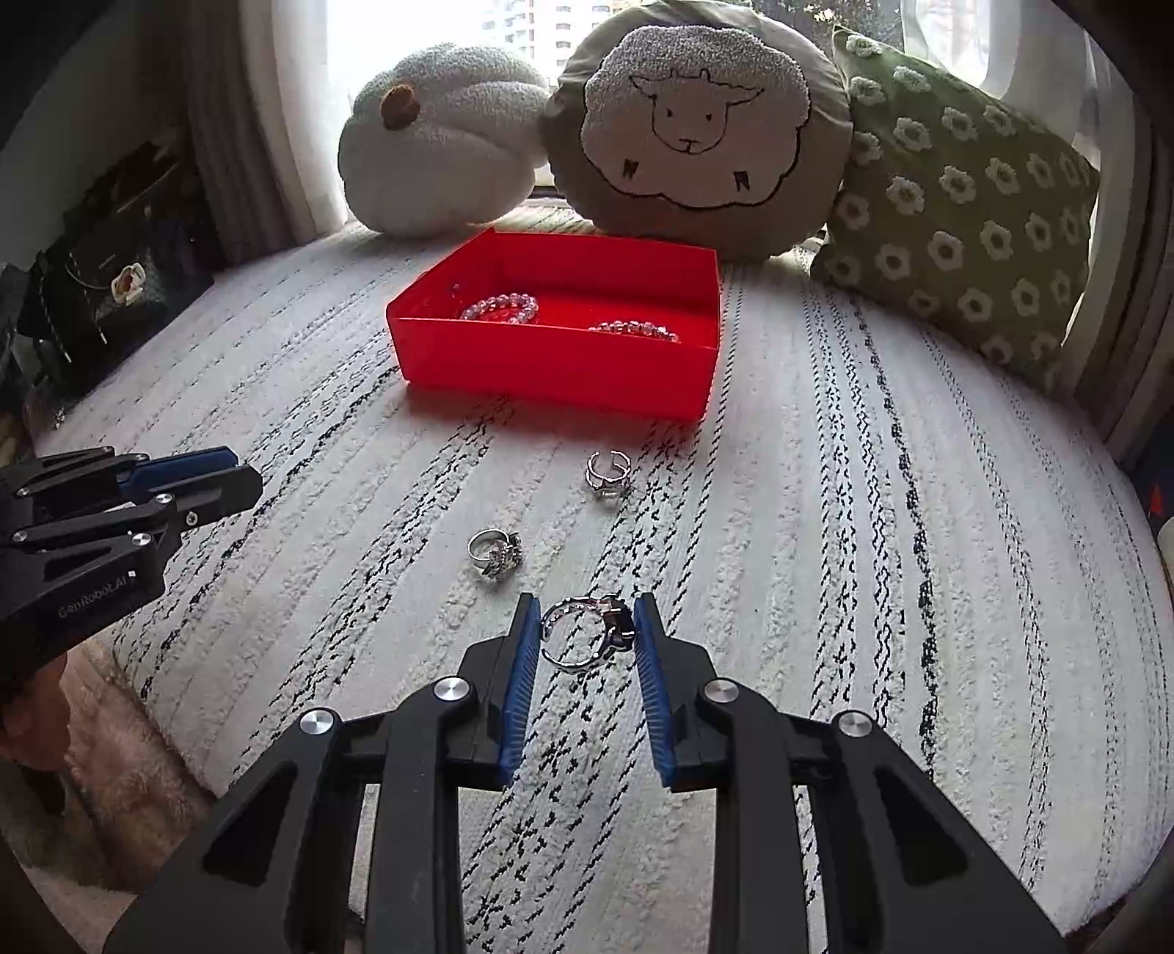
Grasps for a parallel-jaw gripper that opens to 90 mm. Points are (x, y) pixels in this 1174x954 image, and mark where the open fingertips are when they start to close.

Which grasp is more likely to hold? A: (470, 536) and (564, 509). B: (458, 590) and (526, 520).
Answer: B

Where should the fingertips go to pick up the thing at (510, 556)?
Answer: [[447, 567], [544, 539]]

